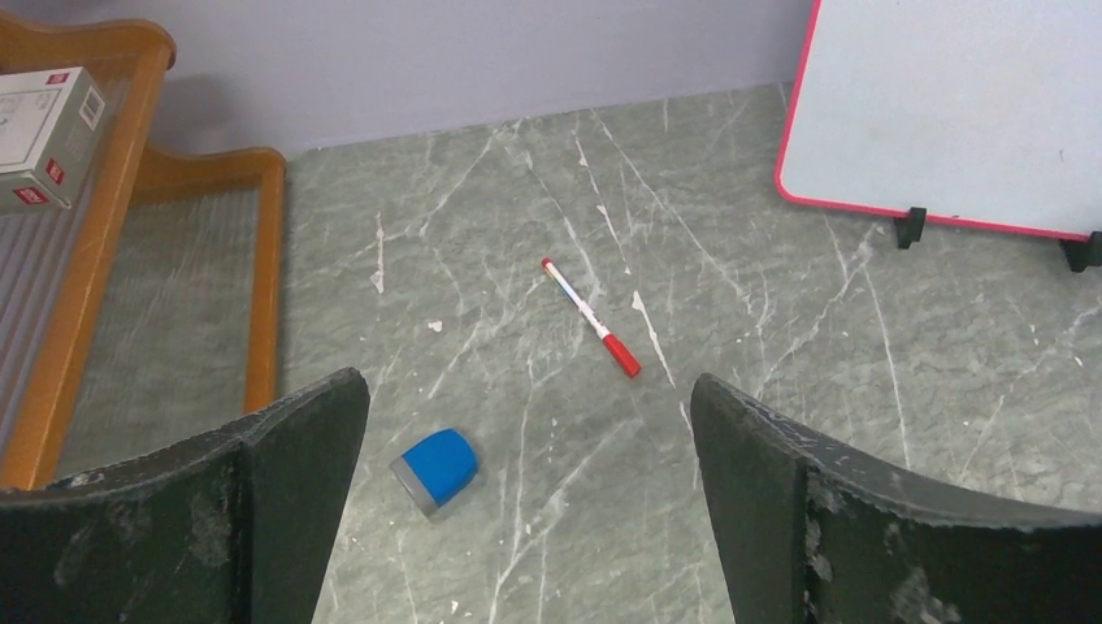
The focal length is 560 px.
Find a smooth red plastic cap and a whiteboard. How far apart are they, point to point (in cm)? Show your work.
Smooth red plastic cap: at (614, 345), depth ≈ 46.5 cm
Whiteboard: at (946, 107), depth ≈ 48.8 cm
Difference across the image ≈ 36.2 cm
Depth difference = 48.8 - 46.5 = 2.3 cm
Straight-line distance = √(difference across the image² + depth difference²) = √(36.2² + 2.3²) = 36.3 cm
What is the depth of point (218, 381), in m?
0.45
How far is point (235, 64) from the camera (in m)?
0.55
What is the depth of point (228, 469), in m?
0.09
